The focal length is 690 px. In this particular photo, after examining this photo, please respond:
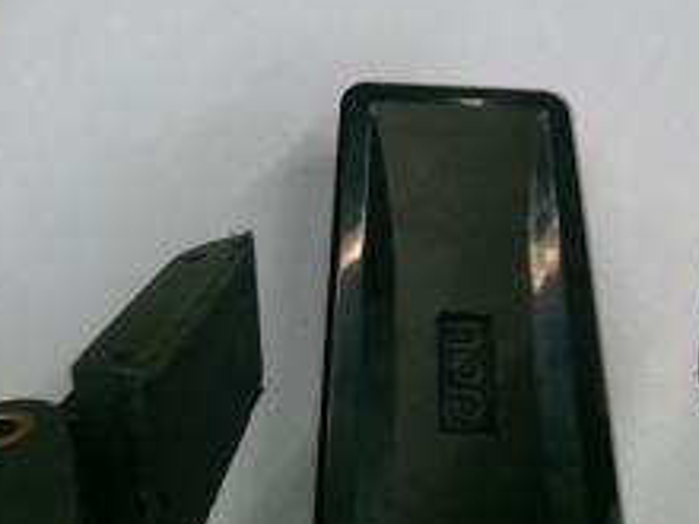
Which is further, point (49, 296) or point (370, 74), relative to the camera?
point (370, 74)

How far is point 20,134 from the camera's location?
6.89 inches

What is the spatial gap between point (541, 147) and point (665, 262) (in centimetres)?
4.9

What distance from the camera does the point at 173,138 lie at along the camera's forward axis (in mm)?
174

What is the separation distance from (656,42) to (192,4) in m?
0.131

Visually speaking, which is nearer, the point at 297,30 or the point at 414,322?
the point at 414,322

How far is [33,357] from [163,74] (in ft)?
0.253

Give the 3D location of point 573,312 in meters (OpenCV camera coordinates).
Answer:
(0.036, 0.008, 0.109)

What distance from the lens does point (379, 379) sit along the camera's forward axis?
102 mm

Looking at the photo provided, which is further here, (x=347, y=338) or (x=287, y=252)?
(x=287, y=252)

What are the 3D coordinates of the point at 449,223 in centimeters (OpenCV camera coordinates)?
(1.8, -0.7, 11.8)

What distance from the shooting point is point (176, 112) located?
6.98 inches

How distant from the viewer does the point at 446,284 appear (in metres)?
0.111

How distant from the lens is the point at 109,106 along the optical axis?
178 mm

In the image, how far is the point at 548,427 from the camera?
9.8 centimetres

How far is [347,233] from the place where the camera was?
0.386 ft

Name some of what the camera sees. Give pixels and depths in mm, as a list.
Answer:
- eraser [465,366]: 102 mm

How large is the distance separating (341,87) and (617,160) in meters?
0.074
